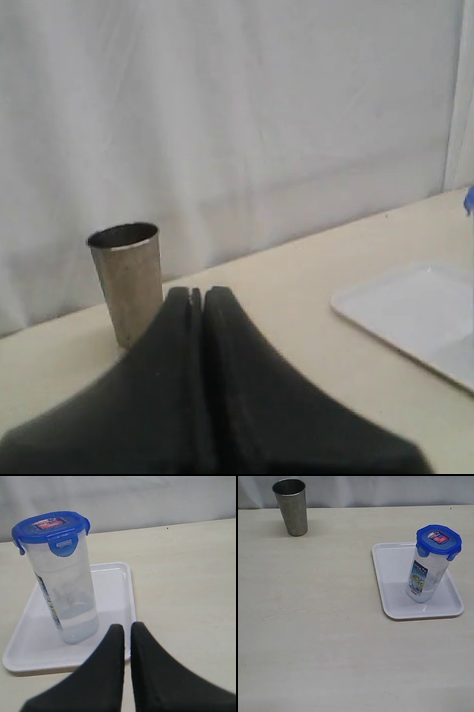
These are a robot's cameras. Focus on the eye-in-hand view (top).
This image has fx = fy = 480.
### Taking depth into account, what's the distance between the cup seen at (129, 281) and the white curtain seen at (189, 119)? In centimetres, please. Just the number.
28.9

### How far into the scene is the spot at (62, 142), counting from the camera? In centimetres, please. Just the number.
64.3

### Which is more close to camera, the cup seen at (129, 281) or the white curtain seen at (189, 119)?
cup

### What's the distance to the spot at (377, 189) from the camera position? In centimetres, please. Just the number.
97.0

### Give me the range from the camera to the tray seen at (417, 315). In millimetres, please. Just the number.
619

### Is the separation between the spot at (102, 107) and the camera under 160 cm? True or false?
true

